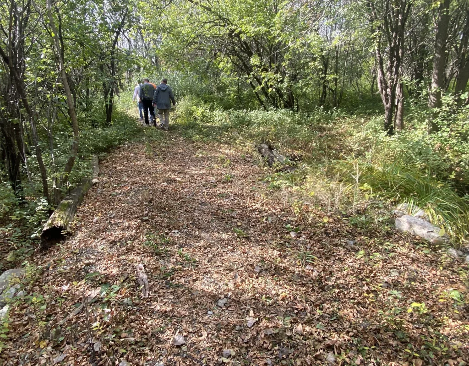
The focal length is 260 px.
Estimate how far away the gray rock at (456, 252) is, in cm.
345.9
